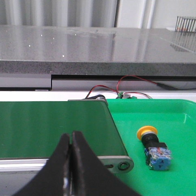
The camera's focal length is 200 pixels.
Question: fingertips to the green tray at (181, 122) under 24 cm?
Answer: No.

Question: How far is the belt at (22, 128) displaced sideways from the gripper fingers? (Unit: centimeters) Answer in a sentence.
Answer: Taken left-right from the claw, the belt at (22, 128) is located 7.8 cm to the left.

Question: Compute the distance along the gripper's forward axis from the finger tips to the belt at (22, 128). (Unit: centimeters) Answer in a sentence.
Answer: Along the gripper's pointing direction, the belt at (22, 128) lies ahead of the fingertips by 17.6 cm.

